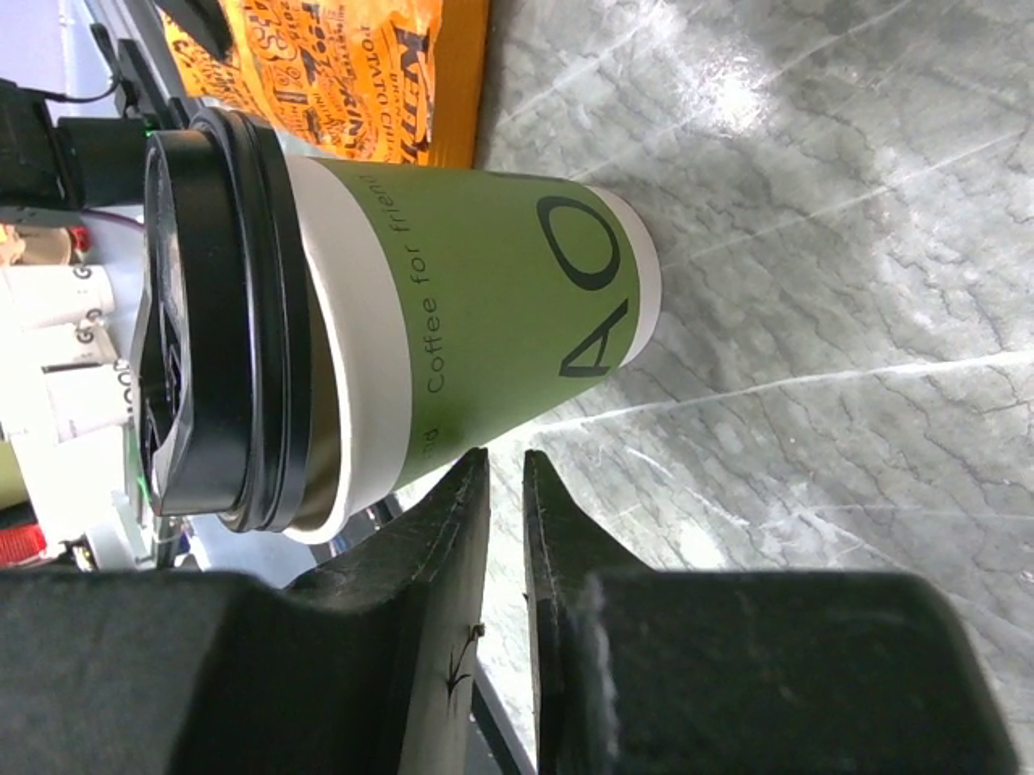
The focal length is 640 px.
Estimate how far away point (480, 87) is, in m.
0.217
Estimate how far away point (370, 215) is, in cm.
11.9
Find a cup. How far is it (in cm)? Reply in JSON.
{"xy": [372, 318], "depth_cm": 11.1}
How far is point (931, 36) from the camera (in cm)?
12.5
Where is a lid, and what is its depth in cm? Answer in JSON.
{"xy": [220, 338], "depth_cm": 10.2}
